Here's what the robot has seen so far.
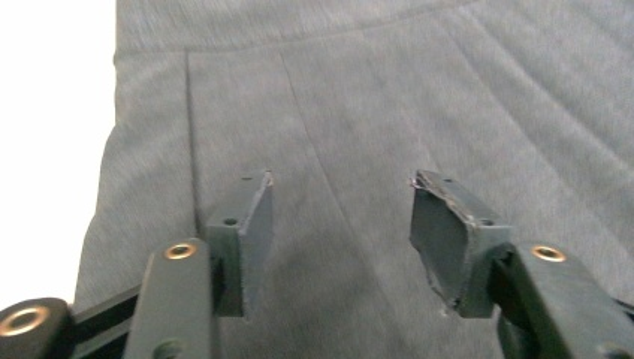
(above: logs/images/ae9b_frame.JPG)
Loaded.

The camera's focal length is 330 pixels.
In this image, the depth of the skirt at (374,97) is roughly 7.1 inches.
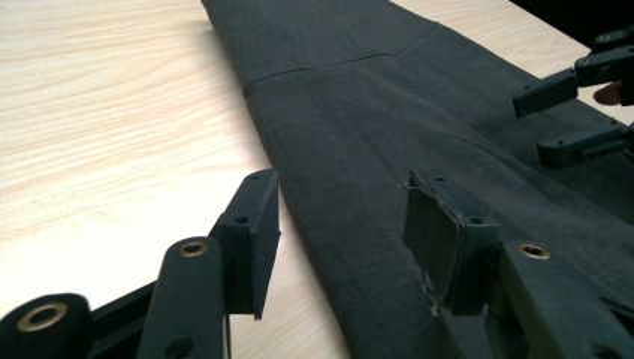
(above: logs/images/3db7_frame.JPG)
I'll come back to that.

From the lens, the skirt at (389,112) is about 10.6 inches away.
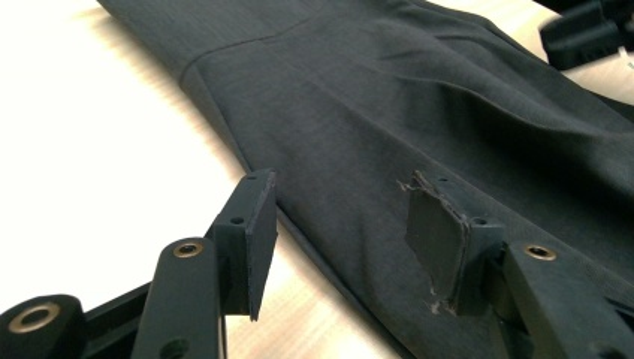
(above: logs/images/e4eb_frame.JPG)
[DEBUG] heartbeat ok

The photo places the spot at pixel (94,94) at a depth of 8.0 inches.
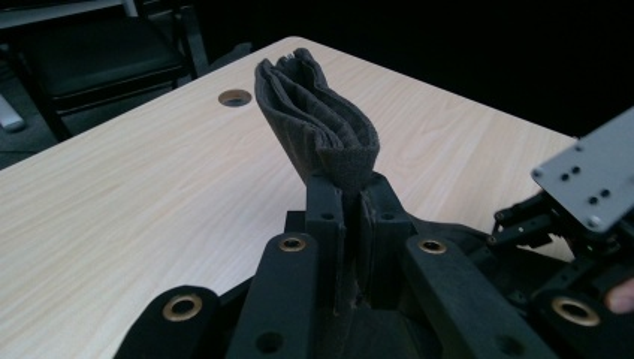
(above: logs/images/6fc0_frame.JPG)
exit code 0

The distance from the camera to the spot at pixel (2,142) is 51.9 inches.
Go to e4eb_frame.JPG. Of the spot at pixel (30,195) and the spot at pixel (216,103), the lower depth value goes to the spot at pixel (30,195).
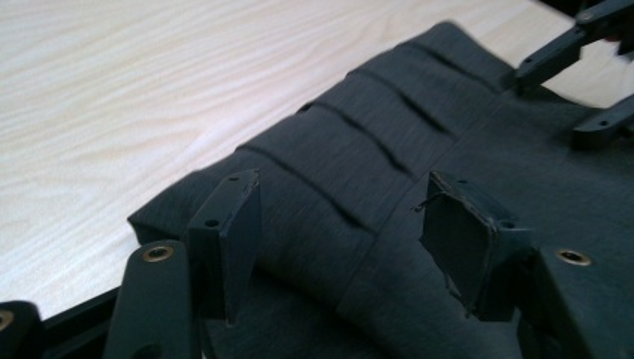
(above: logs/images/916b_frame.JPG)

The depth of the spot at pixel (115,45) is 9.3 inches.
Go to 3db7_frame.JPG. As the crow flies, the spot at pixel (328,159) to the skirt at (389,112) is 3.4 inches.
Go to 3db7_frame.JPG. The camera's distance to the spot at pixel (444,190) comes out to 3.6 inches.
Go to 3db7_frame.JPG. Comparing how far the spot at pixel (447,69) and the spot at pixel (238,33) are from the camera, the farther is the spot at pixel (447,69).
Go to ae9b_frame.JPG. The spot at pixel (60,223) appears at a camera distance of 5.2 inches.
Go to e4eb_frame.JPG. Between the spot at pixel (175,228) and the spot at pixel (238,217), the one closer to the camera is the spot at pixel (238,217).
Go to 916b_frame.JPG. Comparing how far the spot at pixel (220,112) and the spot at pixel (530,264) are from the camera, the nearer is the spot at pixel (530,264).
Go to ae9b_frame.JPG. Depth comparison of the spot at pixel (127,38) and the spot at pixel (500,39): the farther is the spot at pixel (500,39).
